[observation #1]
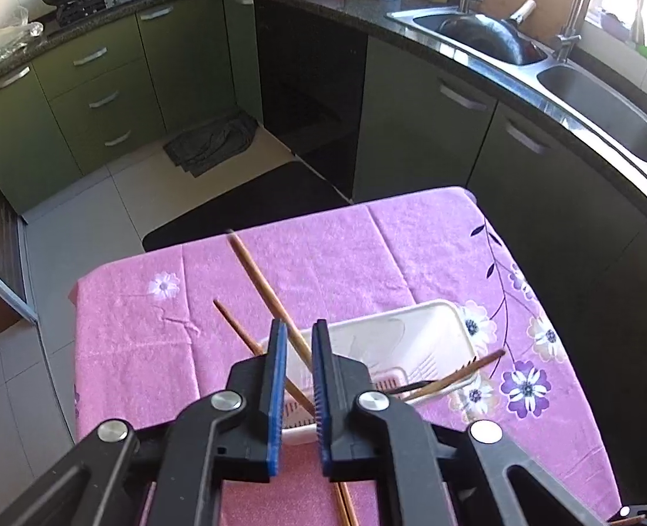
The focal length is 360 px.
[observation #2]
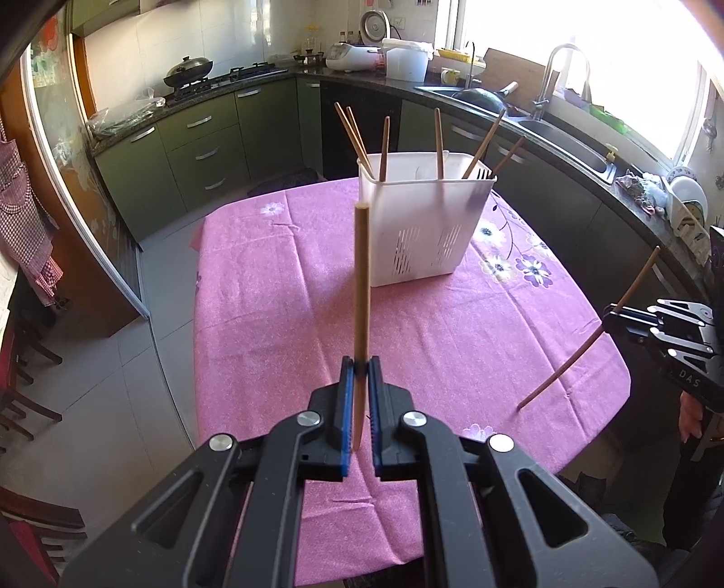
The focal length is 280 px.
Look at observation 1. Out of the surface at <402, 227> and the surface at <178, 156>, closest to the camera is the surface at <402, 227>.
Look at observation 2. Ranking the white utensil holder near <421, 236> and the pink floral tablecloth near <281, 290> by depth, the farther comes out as the pink floral tablecloth.
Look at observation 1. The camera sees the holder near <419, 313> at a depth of 25 cm.
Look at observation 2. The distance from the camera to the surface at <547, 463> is 22 cm.
